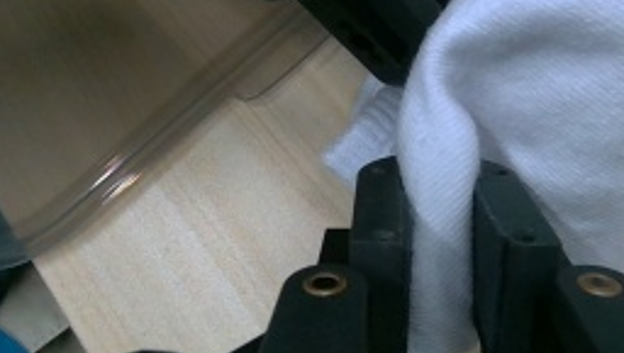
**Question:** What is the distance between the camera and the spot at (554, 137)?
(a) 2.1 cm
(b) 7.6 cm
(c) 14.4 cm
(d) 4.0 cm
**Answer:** b

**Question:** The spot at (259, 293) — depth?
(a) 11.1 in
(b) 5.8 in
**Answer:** b

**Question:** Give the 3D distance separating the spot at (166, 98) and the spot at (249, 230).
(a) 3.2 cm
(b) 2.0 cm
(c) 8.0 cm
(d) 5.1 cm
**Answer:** d

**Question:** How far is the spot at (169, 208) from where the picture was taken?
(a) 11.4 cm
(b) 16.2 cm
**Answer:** b

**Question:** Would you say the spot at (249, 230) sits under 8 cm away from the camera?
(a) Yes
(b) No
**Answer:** b

